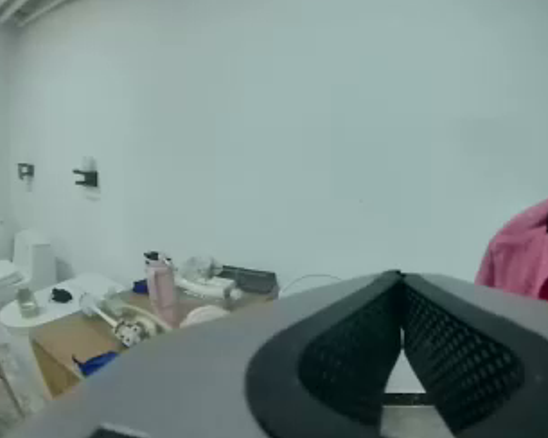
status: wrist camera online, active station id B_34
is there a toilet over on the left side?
yes, there's a white toilet at the left edge.
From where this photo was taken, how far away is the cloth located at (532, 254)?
About 124 millimetres
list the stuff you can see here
gripper, pale wall, toilet, pink bottle, wooden surface, blue cloth-like item, pink fabric, black wall fixtures
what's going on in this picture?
a dark gripper is in front of a pale wall, with a cluttered wooden surface and part of a bathroom setup off to the left.
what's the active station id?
B_34
